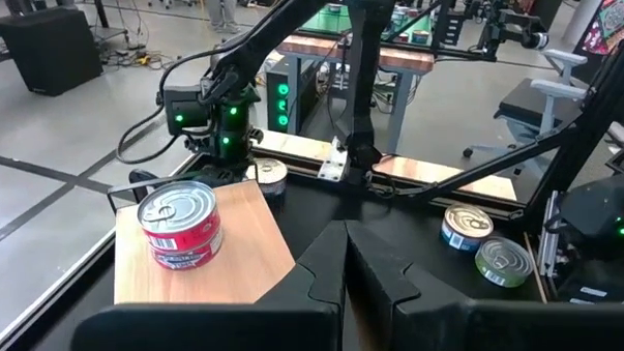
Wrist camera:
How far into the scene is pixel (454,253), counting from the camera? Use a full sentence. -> Looking through the camera, pixel (454,253) is about 0.620 metres away.
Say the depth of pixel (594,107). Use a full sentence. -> The z-distance from the camera to pixel (594,107) is 0.508 metres.
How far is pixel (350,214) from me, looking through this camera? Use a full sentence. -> Relative to the camera, pixel (350,214) sits at a depth of 0.691 metres.
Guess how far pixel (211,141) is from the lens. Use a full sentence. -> Along the camera's viewing axis, pixel (211,141) is 0.598 metres out.
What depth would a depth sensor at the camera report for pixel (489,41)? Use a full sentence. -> Judging by eye, pixel (489,41) is 1.551 metres from the camera.
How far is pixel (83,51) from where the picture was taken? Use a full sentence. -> From where the picture was taken, pixel (83,51) is about 3.222 metres away.
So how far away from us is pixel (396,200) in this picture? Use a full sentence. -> The distance from the camera to pixel (396,200) is 0.722 metres.
